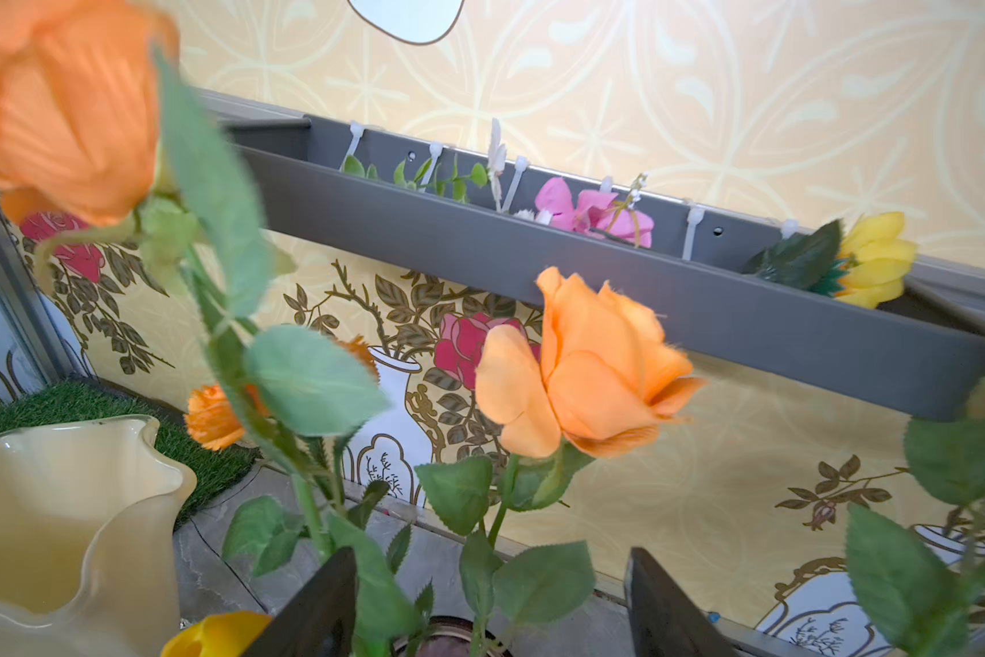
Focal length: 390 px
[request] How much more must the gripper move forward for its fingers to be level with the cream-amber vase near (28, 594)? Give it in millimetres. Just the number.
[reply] 86
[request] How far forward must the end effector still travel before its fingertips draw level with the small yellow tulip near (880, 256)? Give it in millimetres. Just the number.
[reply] 121
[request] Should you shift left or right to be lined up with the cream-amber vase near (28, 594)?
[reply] left
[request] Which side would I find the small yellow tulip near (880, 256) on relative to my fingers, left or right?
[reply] right
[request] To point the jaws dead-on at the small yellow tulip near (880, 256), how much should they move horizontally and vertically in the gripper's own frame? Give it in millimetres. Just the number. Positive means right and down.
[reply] (186, -42)
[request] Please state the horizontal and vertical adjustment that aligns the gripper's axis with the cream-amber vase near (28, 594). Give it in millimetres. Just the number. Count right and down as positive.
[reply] (-285, 147)
